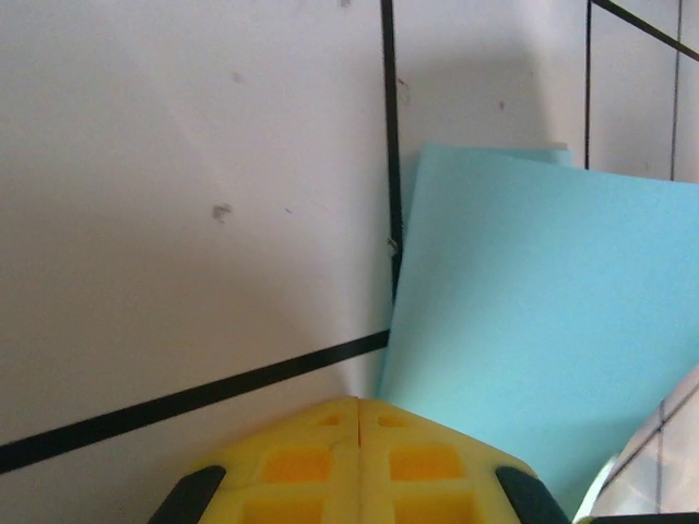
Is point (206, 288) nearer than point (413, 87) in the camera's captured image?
Yes

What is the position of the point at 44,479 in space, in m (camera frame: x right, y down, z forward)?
(-0.043, 0.030, 0.061)

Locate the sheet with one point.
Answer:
[535, 316]

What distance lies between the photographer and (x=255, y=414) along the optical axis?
0.264 feet

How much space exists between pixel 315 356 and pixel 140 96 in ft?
0.183

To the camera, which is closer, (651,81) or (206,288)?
(206,288)

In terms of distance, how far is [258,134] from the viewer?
0.077 m

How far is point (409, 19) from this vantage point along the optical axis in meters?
0.098

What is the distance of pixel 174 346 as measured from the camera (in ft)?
0.231

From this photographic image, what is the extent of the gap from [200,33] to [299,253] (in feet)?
0.135

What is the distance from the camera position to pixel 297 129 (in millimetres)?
82

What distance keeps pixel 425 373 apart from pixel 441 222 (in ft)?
0.118

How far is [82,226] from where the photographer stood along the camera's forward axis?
0.061m

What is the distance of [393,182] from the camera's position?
98 mm

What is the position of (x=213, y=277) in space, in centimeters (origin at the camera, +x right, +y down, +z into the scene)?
(-2.3, 0.2, 7.4)

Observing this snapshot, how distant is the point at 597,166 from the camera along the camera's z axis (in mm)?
164

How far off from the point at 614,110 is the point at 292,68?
14.9 cm
